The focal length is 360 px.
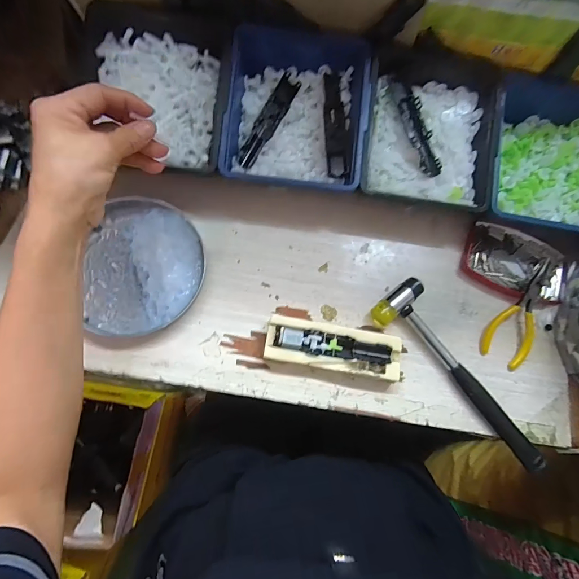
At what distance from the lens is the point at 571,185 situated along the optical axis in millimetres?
413

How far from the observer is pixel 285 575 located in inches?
9.27

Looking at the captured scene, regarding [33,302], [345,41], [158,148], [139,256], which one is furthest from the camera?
[345,41]

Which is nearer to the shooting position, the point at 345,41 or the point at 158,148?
the point at 158,148

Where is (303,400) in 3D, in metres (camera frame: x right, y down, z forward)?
(0.015, 0.114, 0.364)

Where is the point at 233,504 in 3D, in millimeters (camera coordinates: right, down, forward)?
(-59, 225, 373)

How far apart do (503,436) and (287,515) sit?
0.237m

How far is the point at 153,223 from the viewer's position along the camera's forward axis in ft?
1.241

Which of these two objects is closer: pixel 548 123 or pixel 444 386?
pixel 444 386

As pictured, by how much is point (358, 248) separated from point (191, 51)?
281 mm

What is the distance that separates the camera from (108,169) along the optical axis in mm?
248

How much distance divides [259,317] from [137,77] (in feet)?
0.929

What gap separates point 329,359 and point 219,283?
0.142 metres

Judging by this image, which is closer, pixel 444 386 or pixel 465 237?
pixel 444 386

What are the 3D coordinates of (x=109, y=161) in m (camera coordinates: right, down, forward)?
(-0.126, -0.090, 0.249)

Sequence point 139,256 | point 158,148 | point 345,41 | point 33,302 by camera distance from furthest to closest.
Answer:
point 345,41 → point 139,256 → point 158,148 → point 33,302

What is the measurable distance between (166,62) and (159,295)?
0.810 ft

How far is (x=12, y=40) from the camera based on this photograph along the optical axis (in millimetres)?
428

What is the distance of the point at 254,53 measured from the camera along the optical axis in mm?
411

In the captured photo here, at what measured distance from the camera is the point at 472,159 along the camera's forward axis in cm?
39.7

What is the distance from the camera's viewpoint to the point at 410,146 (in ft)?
1.301

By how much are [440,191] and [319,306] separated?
185mm

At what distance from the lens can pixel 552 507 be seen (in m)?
0.525
